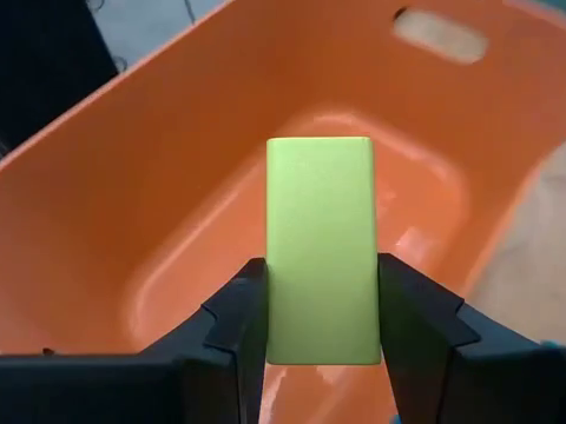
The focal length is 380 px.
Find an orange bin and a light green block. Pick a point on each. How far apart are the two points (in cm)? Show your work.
Orange bin: at (109, 225), depth ≈ 22.8 cm
Light green block: at (321, 257), depth ≈ 10.0 cm
Offset in the image plane ≈ 11.3 cm
Depth offset = 22.8 - 10.0 = 12.8 cm
Distance = √(offset in the image plane² + depth offset²) = √(11.3² + 12.8²) = 17.1 cm
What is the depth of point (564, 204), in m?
0.275
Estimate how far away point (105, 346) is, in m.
0.209
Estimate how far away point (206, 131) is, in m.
0.252
